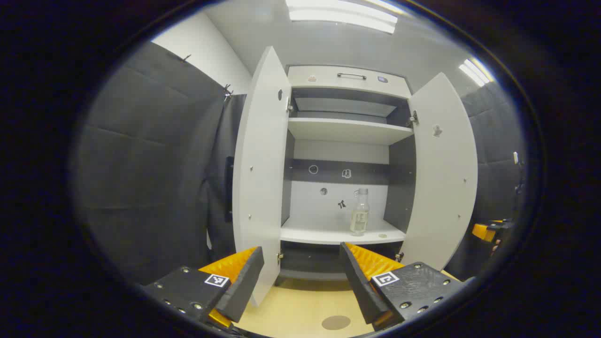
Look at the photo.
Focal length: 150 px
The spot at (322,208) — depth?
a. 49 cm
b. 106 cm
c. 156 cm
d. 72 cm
d

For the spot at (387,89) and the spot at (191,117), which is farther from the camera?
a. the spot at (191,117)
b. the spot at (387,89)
a

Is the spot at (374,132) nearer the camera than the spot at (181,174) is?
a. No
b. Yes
b

